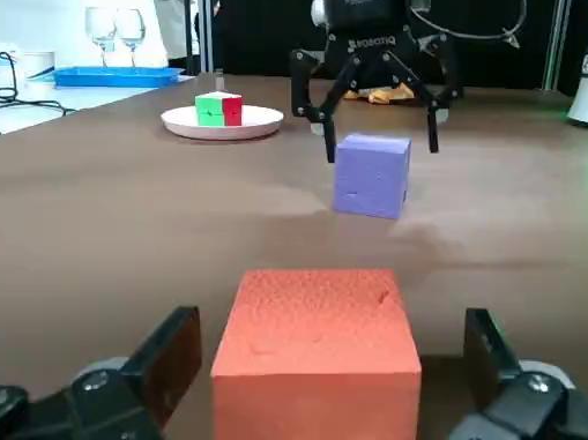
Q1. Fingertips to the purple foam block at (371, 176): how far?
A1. The purple foam block at (371, 176) is 239 millimetres away.

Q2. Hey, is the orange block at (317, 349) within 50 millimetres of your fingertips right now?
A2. Yes

